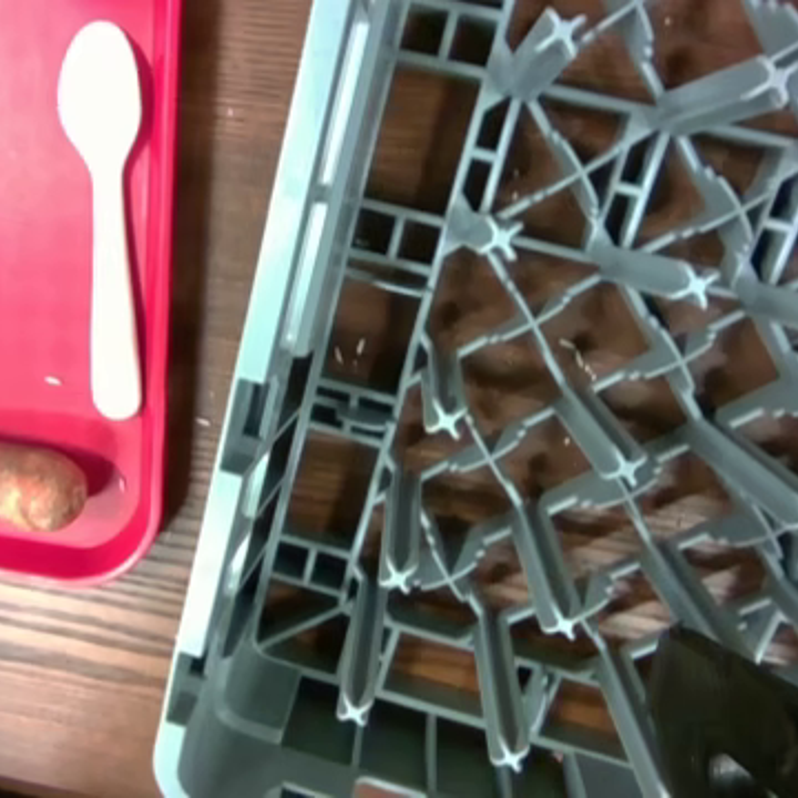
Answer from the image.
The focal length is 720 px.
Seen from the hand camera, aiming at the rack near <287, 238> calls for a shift up.
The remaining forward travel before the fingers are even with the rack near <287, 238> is 4.8 in.
